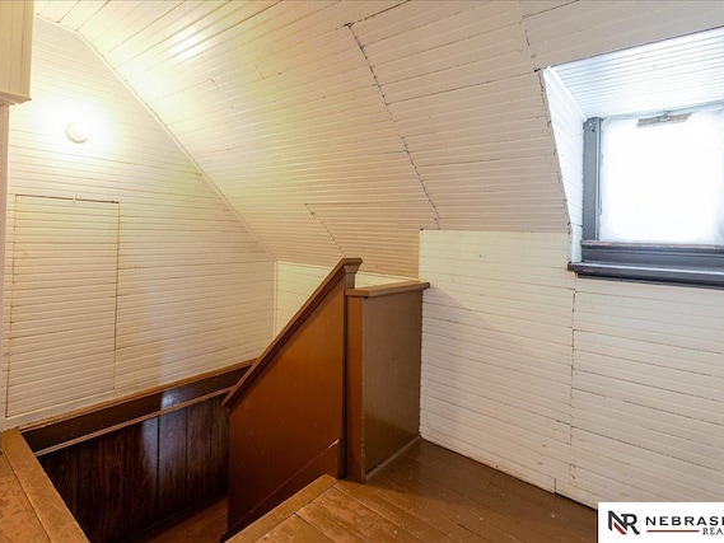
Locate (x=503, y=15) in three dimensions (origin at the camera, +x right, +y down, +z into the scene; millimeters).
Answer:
(492, -895, 1453)

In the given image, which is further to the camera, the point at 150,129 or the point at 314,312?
the point at 150,129

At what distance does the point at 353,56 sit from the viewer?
5.98ft

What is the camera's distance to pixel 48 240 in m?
2.41

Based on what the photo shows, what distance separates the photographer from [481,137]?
1884 mm

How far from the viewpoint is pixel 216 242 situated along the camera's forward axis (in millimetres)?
3368

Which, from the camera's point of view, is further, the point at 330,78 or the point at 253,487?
the point at 253,487

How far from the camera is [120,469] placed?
2.81m

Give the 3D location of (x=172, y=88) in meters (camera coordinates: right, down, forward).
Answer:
(-1.18, -1.14, 2.51)

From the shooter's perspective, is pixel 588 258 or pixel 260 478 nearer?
pixel 588 258

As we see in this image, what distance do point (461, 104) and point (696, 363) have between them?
148cm

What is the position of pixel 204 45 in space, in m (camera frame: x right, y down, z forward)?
(-0.81, -1.16, 2.07)

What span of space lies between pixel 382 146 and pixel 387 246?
0.88 m

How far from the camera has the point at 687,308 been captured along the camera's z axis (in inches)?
70.6

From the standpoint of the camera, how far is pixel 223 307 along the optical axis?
3484 mm

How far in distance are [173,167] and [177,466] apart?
2303 millimetres

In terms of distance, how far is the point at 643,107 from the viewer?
79.6 inches

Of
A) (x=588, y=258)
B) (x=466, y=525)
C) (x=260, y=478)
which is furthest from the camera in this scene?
(x=260, y=478)

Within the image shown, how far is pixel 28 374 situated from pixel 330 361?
6.08ft

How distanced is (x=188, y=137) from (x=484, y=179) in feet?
6.91

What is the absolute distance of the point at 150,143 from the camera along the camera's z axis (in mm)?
2862

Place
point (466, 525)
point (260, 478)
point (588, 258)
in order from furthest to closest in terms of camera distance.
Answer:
point (260, 478)
point (588, 258)
point (466, 525)

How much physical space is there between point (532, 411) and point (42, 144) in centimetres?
315
